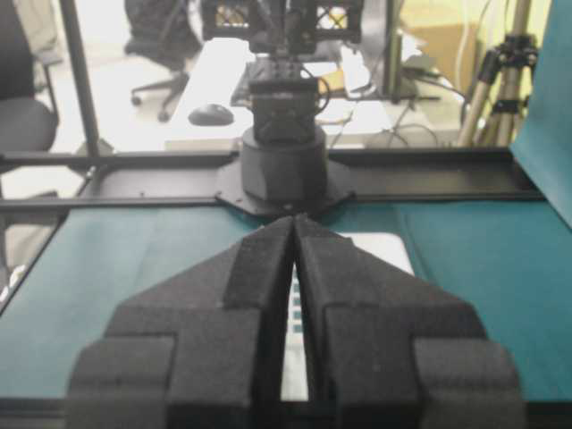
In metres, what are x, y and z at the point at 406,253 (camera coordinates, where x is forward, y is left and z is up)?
(0.705, -0.150, -0.037)

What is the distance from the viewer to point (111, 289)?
2.037 feet

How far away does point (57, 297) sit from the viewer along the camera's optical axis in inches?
23.93

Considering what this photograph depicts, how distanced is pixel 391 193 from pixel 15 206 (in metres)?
0.52

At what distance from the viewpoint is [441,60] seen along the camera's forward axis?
207.5 centimetres

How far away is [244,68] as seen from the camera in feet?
4.90

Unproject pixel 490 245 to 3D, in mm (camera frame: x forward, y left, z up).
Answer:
(729, -261, -28)

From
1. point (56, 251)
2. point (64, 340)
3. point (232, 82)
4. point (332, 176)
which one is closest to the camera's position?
point (64, 340)

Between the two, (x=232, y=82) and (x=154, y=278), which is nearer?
(x=154, y=278)

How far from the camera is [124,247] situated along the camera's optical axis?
693 mm

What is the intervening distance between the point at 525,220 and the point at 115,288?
0.54 m

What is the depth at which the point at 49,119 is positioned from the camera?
6.514ft

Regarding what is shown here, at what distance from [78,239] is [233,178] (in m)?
0.24

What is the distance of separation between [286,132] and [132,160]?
10.86 inches

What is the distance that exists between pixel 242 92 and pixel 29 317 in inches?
33.25

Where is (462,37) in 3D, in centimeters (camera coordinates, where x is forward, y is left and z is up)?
(203.6, -63.2, 64.9)

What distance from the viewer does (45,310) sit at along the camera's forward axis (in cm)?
58.9

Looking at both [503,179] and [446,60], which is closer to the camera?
[503,179]

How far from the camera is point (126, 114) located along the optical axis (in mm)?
2834

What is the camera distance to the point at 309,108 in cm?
75.1

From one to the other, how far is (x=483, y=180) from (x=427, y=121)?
0.31 meters

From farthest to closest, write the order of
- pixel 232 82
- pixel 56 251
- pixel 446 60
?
pixel 446 60 → pixel 232 82 → pixel 56 251
